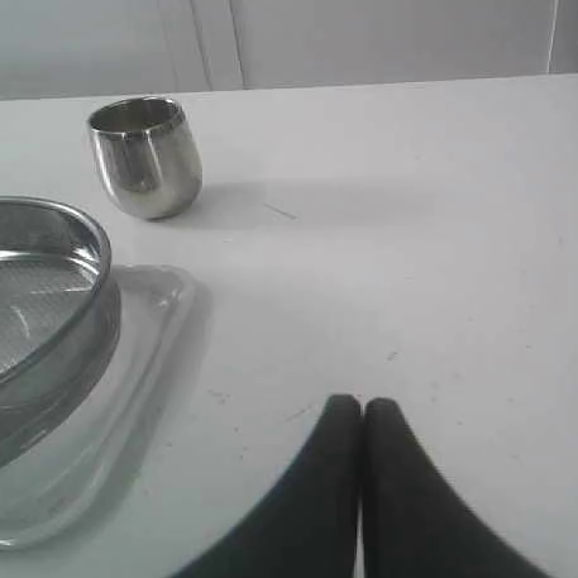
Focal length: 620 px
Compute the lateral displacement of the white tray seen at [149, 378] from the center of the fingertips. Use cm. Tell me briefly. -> 12.1 centimetres to the left, more or less.
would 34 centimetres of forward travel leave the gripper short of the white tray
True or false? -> False.
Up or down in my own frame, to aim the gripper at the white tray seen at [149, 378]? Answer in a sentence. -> You'd move down.
